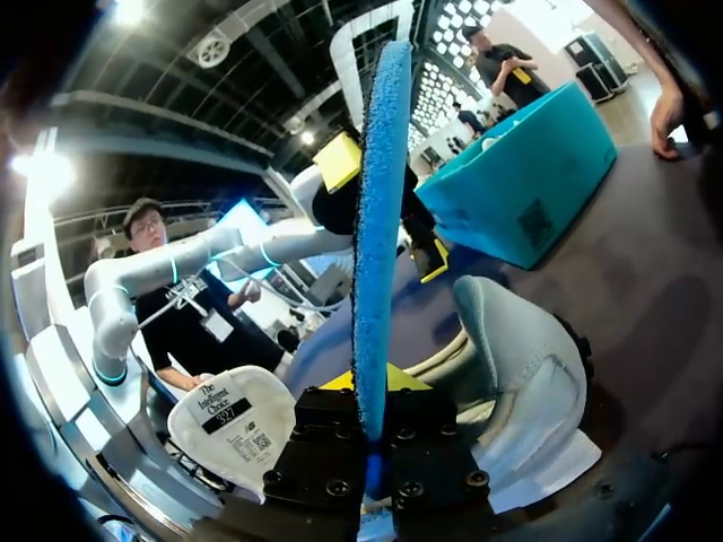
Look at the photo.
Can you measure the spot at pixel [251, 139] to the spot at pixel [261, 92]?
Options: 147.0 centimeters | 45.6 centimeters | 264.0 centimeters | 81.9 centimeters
147.0 centimeters
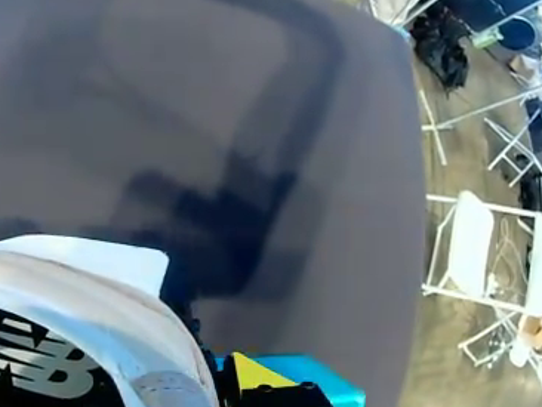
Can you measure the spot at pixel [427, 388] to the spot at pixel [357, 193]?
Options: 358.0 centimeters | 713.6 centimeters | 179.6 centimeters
179.6 centimeters
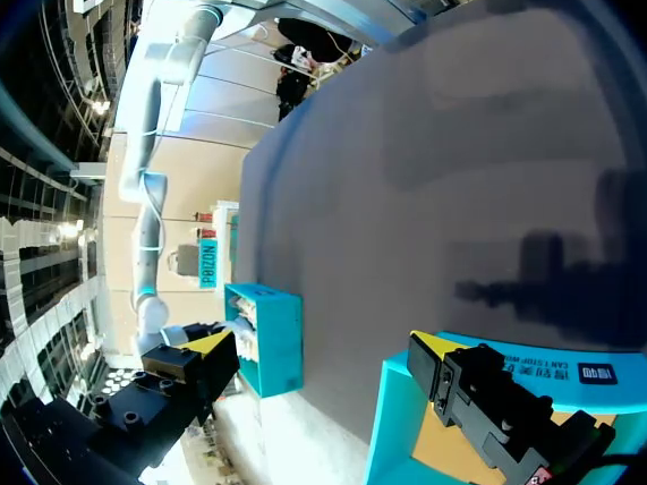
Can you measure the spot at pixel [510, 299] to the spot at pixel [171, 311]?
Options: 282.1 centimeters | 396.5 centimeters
282.1 centimeters
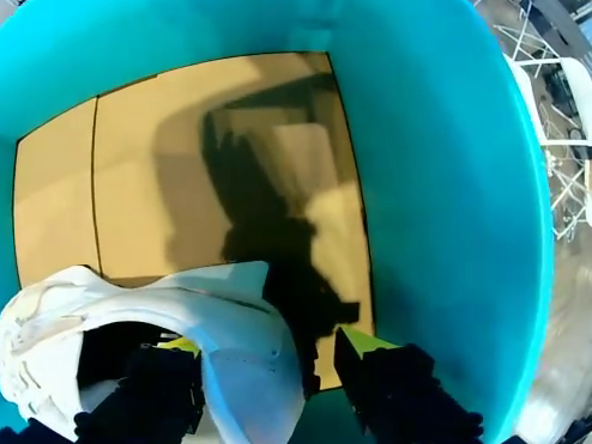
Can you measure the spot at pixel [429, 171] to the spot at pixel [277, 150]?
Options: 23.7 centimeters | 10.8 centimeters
10.8 centimeters
